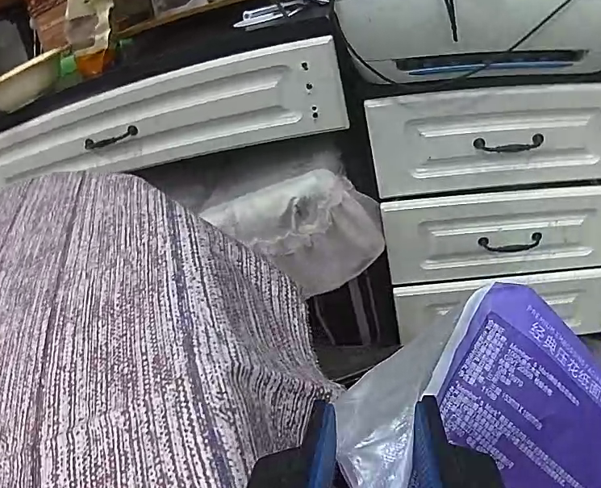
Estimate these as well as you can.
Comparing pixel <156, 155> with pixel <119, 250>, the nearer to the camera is pixel <119, 250>.
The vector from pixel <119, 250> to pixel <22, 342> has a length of 8.4 centimeters.
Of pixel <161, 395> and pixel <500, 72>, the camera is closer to pixel <161, 395>.
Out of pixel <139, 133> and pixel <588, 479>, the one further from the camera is pixel <139, 133>.
